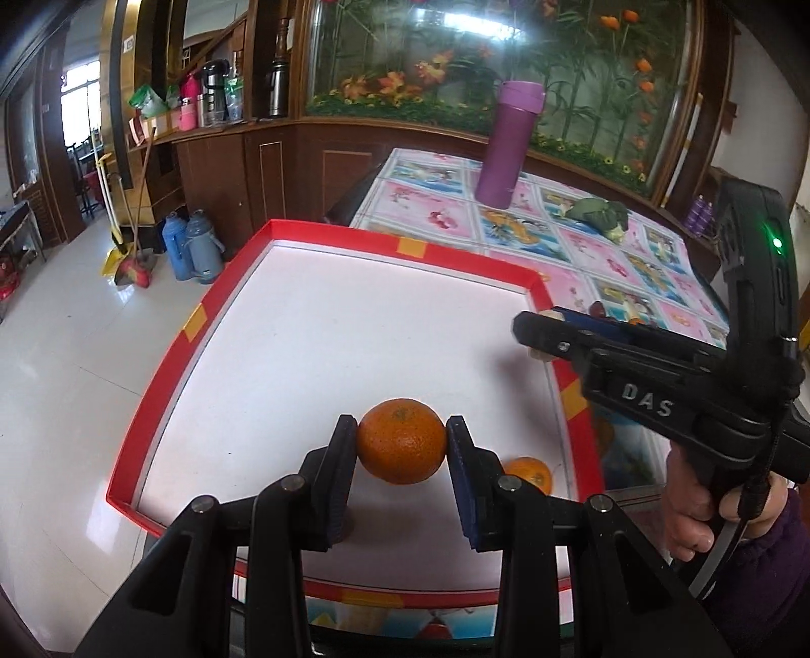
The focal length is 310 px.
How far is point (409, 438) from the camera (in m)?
0.106
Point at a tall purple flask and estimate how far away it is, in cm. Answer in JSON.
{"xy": [521, 101], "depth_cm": 32.2}
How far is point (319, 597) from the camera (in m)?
0.090
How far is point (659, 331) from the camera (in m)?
0.138
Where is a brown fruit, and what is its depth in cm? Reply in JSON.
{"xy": [400, 435], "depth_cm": 10.6}
